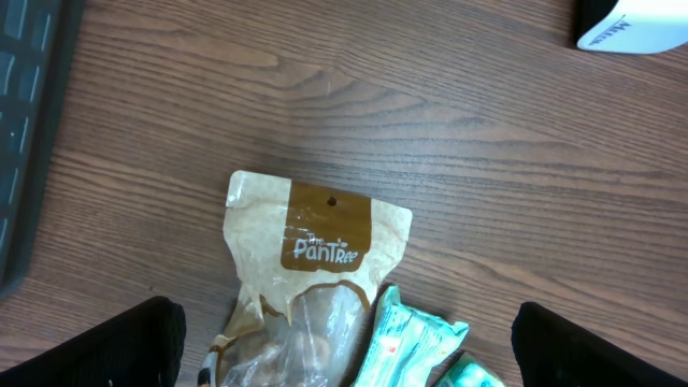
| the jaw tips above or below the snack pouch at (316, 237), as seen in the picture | Below. |
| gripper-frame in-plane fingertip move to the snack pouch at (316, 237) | 1 in to the left, 3 in down. |
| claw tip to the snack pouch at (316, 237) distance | 6 in. |
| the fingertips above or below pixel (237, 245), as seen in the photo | Below. |
